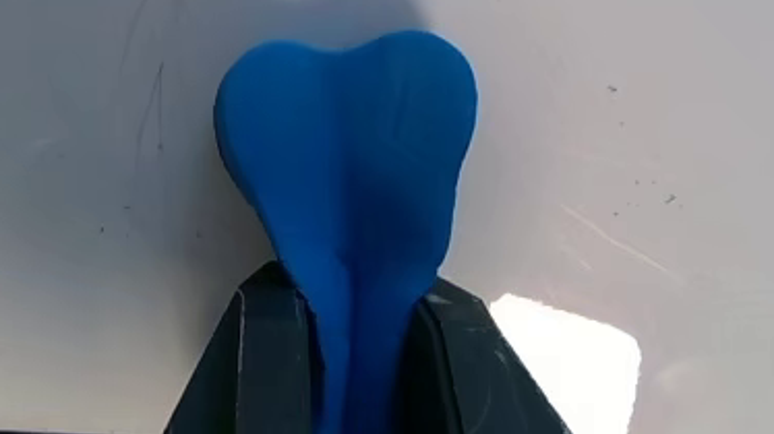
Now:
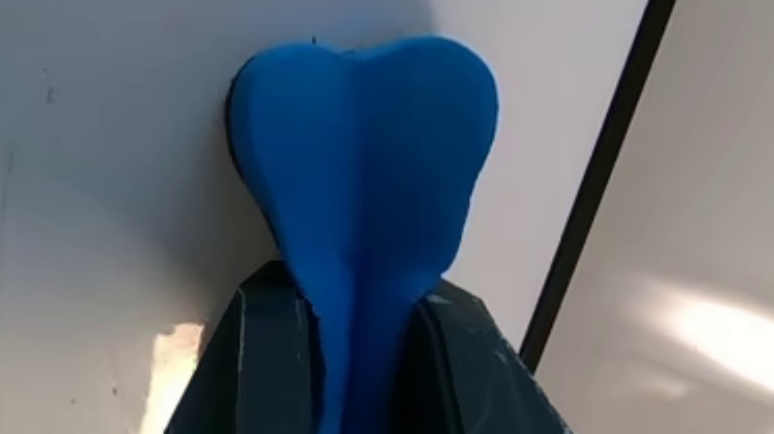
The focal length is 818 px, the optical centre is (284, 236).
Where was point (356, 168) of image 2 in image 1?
moved
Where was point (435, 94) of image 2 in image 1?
moved
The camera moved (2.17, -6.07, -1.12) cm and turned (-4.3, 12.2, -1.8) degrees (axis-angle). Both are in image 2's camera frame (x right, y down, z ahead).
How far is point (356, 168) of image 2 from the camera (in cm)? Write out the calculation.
Match in image 1: it moved, so can't triangulate
Depth ~ 10.8 cm
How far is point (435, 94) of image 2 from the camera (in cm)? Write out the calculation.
Match in image 1: it moved, so can't triangulate
Depth ~ 10.8 cm
